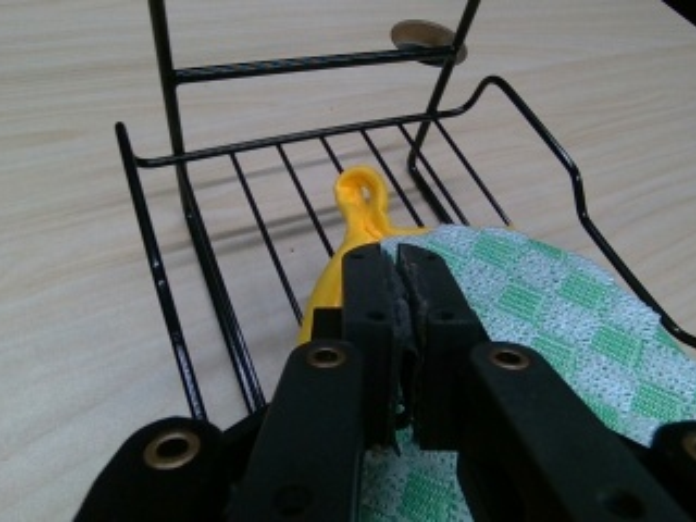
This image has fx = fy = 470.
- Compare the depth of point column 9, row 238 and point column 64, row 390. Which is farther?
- point column 9, row 238
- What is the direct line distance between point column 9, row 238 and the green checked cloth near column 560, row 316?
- approx. 19.0 centimeters
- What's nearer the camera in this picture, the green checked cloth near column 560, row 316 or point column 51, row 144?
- the green checked cloth near column 560, row 316
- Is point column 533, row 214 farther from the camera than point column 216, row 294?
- yes
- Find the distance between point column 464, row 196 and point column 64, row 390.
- approx. 17.9 centimeters
